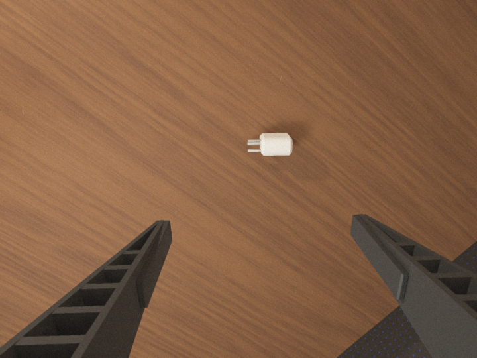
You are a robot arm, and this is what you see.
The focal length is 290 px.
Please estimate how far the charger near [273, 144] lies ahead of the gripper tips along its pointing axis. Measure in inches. 9 in.
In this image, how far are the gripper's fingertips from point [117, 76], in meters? 0.30 m.
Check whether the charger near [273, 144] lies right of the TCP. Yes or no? Yes.
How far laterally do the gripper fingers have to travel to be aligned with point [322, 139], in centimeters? Right: 10 cm.
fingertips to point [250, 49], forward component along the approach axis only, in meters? 0.26 m.
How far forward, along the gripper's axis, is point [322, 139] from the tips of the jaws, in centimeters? 26 cm.
